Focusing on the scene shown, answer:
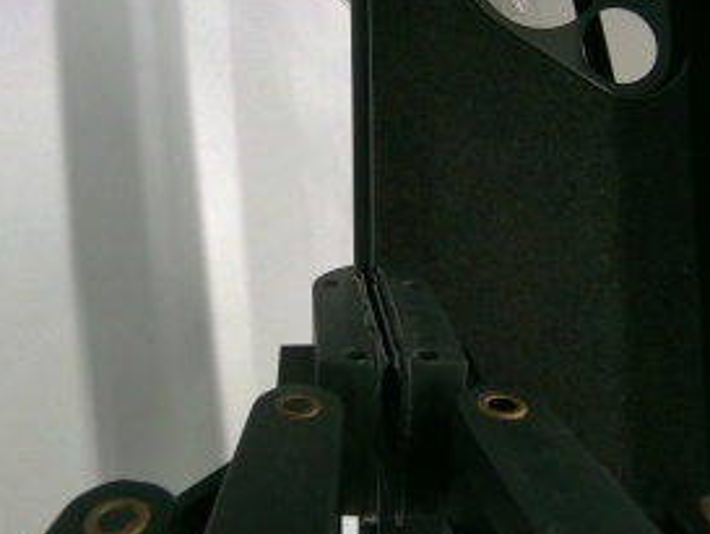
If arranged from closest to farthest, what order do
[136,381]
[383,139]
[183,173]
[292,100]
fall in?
[383,139] → [136,381] → [183,173] → [292,100]

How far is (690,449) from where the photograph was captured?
0.350 feet

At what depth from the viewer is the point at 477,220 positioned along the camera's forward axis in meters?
0.108

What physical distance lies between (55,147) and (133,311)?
0.144 ft

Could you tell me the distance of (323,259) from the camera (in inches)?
8.93

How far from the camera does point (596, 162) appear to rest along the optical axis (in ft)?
0.371

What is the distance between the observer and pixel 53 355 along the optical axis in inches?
4.71

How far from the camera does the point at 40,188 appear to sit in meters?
0.126

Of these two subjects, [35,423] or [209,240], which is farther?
[209,240]

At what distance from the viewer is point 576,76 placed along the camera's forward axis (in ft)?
0.378

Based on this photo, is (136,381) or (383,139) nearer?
(383,139)

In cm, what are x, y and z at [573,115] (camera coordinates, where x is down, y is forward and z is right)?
(-2.9, 11.4, 4.2)

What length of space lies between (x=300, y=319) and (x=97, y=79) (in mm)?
102

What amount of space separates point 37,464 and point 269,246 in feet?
0.345

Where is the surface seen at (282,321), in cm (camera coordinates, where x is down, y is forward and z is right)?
(1.9, 19.4, -2.5)

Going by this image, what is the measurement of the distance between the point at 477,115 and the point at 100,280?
0.095 metres

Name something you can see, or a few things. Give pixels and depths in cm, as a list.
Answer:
- case (550, 204): 11.0 cm

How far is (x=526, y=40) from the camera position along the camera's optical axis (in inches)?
4.50
